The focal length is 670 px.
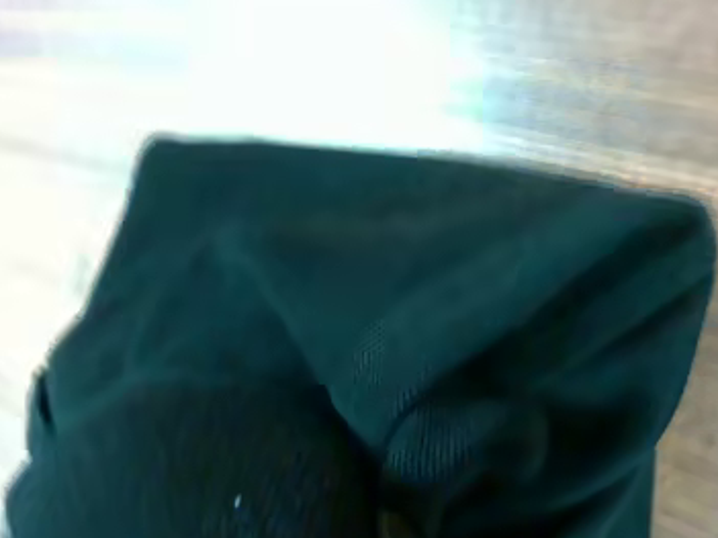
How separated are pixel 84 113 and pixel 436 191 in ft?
0.57

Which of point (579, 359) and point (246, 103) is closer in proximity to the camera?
point (579, 359)

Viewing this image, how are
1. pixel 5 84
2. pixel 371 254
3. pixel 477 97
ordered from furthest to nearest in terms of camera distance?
pixel 5 84
pixel 477 97
pixel 371 254

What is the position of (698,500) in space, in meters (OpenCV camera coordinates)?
(0.088, 0.060, 0.167)

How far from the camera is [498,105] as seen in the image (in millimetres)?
196

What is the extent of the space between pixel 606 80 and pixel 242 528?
0.15 meters

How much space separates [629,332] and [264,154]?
0.14m

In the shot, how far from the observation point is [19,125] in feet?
1.02

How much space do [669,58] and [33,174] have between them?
0.871 feet

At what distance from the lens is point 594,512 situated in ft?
0.47

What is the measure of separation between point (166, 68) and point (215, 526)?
0.698 ft

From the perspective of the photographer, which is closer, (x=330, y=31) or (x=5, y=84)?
(x=330, y=31)

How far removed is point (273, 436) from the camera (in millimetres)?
109

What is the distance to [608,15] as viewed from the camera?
0.18 meters

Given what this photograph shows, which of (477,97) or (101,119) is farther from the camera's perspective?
(101,119)

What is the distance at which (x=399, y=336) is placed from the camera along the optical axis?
0.472ft

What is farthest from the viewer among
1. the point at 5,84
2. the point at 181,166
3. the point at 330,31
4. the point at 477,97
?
the point at 5,84

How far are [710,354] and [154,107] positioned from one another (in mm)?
217

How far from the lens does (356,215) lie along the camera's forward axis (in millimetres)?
198

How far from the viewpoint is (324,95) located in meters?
0.23

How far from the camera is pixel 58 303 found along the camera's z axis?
297 mm

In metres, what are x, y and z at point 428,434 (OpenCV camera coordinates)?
(0.013, 0.030, 0.120)

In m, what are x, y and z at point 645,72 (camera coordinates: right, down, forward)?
(0.076, -0.052, 0.176)
